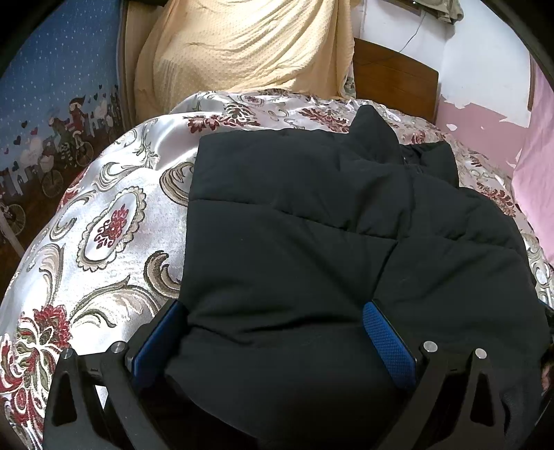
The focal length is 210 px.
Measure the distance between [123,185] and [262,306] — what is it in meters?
0.171

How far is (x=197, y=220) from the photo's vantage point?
0.131 m

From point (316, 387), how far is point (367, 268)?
8.1 centimetres

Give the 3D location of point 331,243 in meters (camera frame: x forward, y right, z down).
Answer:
(0.131, 0.036, 0.001)

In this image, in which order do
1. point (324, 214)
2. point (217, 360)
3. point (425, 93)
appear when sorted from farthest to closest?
1. point (425, 93)
2. point (324, 214)
3. point (217, 360)

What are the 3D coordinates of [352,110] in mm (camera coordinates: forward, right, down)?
(829, 374, -625)

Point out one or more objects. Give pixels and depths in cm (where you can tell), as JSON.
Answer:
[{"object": "cream blanket", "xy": [242, 52]}, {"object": "wooden headboard", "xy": [395, 80], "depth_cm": 95.5}, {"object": "shiny floral cover", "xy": [114, 222], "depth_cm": 13.4}, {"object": "black puffer jacket", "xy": [312, 215], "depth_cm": 14.1}, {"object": "blue patterned wall", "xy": [52, 87]}]

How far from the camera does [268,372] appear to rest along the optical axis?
3.08 inches

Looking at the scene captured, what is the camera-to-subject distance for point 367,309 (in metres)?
0.098

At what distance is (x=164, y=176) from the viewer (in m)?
0.173

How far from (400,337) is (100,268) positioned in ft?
0.558

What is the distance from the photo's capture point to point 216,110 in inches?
13.79

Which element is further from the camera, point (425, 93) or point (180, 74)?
point (425, 93)

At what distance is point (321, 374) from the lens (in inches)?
3.04

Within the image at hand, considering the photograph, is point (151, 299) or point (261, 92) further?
point (261, 92)

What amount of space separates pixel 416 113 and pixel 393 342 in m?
1.703

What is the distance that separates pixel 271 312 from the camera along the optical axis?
10.5cm

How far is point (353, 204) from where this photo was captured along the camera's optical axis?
0.475ft
